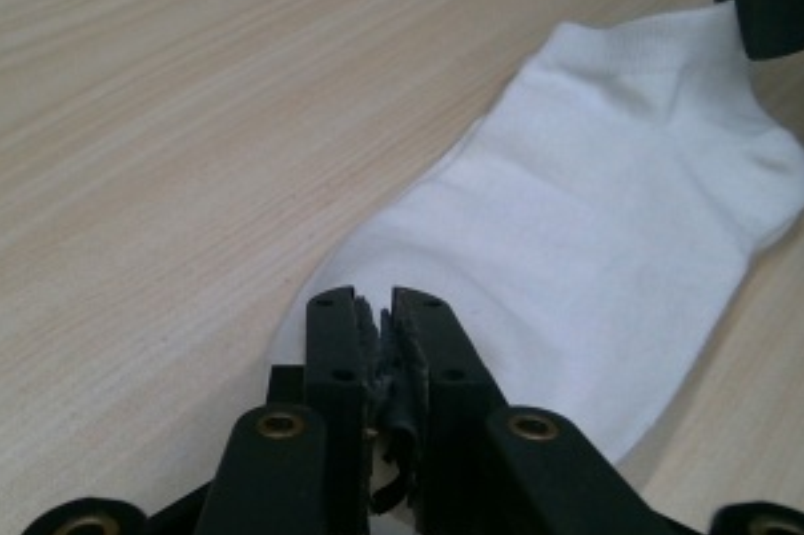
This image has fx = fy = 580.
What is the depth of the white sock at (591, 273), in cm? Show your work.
Actual size ≈ 8.7 cm
Opposite edges: (459, 141), (689, 370)
Apparent size = √((689 - 459)² + (370 - 141)²) = 325 px
Distance = focal length × actual size / apparent size = 580 × 8.7 / 325 = 15.5 cm
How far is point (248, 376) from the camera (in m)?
0.14
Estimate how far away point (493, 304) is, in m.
0.12
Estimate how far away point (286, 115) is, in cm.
18.2
